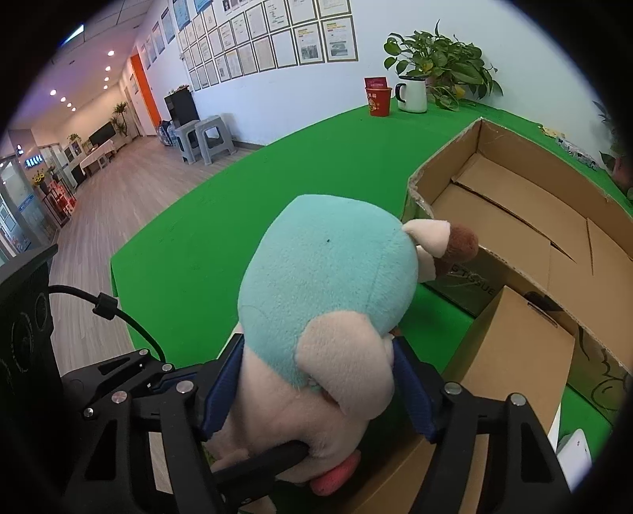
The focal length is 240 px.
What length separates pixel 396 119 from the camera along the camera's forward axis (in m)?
0.472

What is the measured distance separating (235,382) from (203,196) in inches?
14.41

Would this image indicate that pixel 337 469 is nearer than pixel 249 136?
Yes

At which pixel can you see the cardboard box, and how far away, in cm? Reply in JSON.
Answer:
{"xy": [514, 222], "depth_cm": 21.9}

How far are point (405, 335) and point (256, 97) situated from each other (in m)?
2.062

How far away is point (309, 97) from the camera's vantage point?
1268 mm

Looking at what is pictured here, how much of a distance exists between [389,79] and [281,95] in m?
0.855

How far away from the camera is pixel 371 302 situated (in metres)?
0.095

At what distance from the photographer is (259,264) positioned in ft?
0.342

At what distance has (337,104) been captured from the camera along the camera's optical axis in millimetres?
1193

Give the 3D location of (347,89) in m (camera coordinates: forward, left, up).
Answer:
(1.065, -0.159, 1.017)

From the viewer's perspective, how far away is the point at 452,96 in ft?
1.855

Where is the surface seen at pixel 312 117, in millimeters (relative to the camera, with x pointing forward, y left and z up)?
(1387, 42, 1033)

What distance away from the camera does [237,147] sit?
2.165 m

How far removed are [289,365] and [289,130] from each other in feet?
6.214

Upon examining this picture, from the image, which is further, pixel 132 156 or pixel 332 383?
pixel 132 156

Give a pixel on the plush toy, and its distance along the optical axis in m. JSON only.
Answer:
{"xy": [328, 285], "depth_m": 0.095}

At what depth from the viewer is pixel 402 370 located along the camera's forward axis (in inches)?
3.52

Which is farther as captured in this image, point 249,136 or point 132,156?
point 132,156
